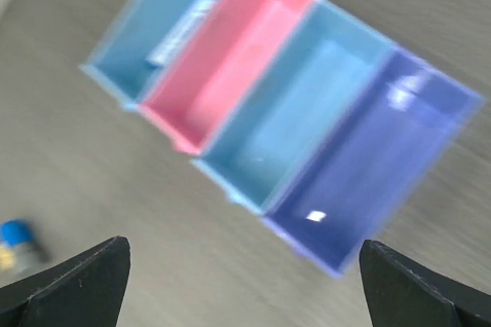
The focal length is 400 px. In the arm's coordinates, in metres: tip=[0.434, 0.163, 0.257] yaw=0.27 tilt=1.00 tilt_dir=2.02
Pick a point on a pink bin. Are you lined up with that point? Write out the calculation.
Pink bin: pixel (267, 0)
Spot straight below the gripper: (301, 243)
Gap right in the picture ≈ -0.040 m
Gap up in the picture ≈ 0.237 m
Picture right, in the arm's axes = (cos(yaw), sin(yaw)) = (cos(0.27), sin(0.27)) = (0.964, 0.267)
Picture up, in the arm's axes = (-sin(yaw), cos(yaw)) = (-0.267, 0.964)
Move = gap right × picture right + gap up × picture up = -0.040 × (0.964, 0.267) + 0.237 × (-0.267, 0.964) = (-0.102, 0.218) m
Target = tip + move = (0.434, 0.163) + (-0.102, 0.218) = (0.332, 0.381) m
Distance to move = √((-0.102)² + 0.218²) = 0.241 m
Lined up (within 0.02 m)? 0.241 ≥ 0.02, so no
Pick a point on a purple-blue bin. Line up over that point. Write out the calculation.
Purple-blue bin: pixel (400, 125)
Spot straight below the gripper: (301, 243)
Gap right in the picture ≈ 0.081 m
Gap up in the picture ≈ 0.106 m
Picture right, in the arm's axes = (cos(yaw), sin(yaw)) = (cos(0.27), sin(0.27)) = (0.964, 0.267)
Picture up, in the arm's axes = (-sin(yaw), cos(yaw)) = (-0.267, 0.964)
Move = gap right × picture right + gap up × picture up = 0.081 × (0.964, 0.267) + 0.106 × (-0.267, 0.964) = (0.050, 0.124) m
Target = tip + move = (0.434, 0.163) + (0.050, 0.124) = (0.484, 0.287) m
Distance to move = √(0.050² + 0.124²) = 0.134 m
Lined up already (within 0.02 m)? 0.134 ≥ 0.02, so no
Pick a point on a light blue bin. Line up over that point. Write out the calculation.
Light blue bin: pixel (336, 53)
Spot straight below the gripper: (301, 243)
Gap right in the picture ≈ 0.026 m
Gap up in the picture ≈ 0.179 m
Picture right, in the arm's axes = (cos(yaw), sin(yaw)) = (cos(0.27), sin(0.27)) = (0.964, 0.267)
Picture up, in the arm's axes = (-sin(yaw), cos(yaw)) = (-0.267, 0.964)
Move = gap right × picture right + gap up × picture up = 0.026 × (0.964, 0.267) + 0.179 × (-0.267, 0.964) = (-0.023, 0.179) m
Target = tip + move = (0.434, 0.163) + (-0.023, 0.179) = (0.411, 0.342) m
Distance to move = √((-0.023)² + 0.179²) = 0.180 m
Lined up already (within 0.02 m)? 0.180 ≥ 0.02, so no
